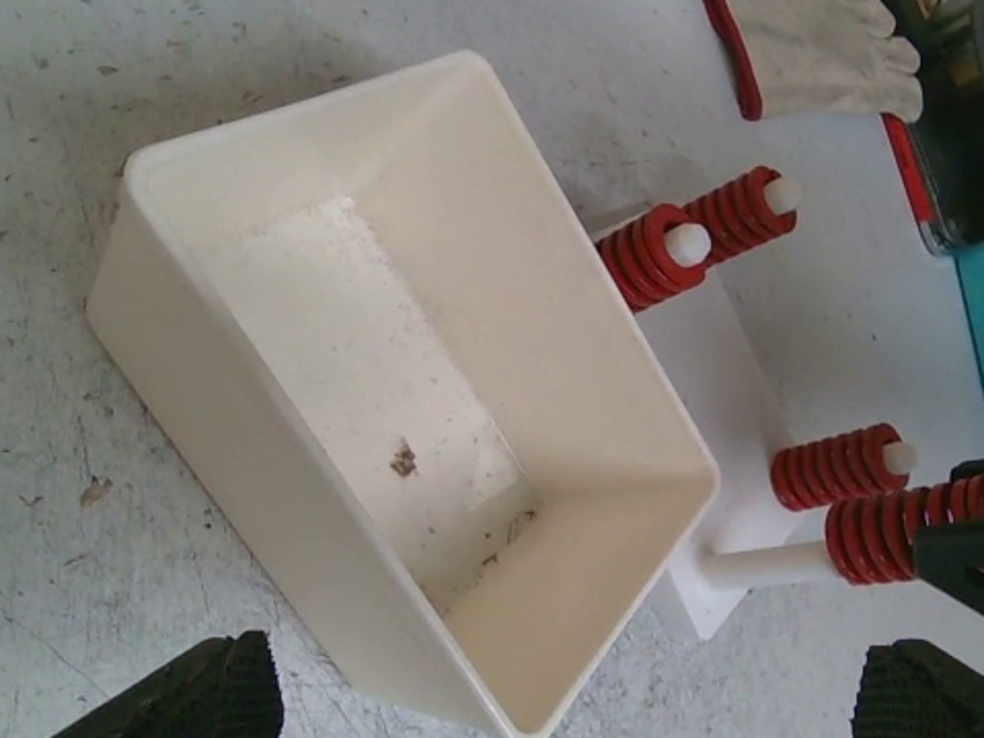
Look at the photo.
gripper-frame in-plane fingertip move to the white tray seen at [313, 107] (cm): left 5.8, then up 5.5
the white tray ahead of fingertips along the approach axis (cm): 11.1
